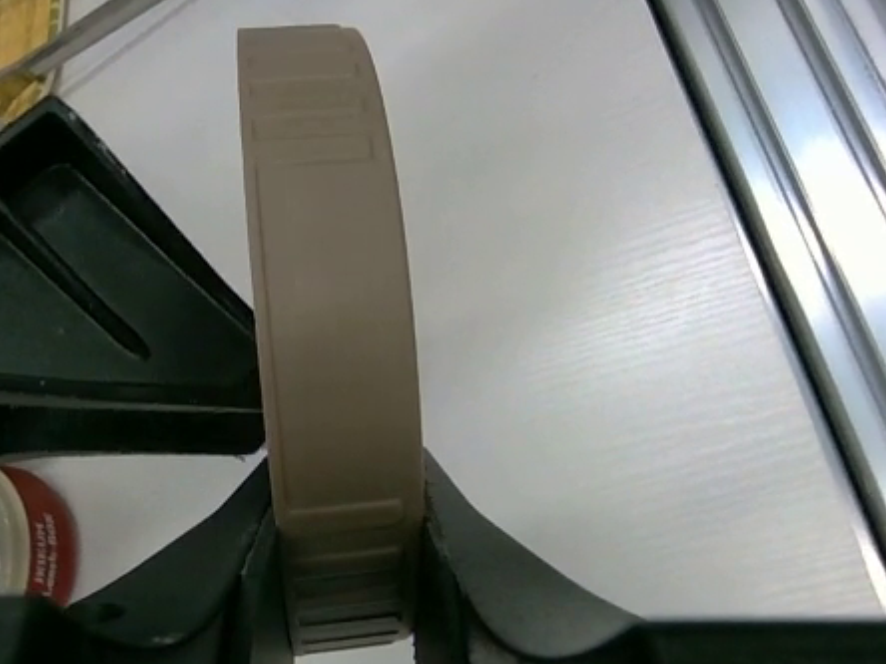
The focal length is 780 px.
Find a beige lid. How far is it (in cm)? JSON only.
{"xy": [324, 208], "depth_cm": 10.3}
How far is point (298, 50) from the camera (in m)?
0.119
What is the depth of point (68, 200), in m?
0.165
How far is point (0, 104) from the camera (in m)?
0.520
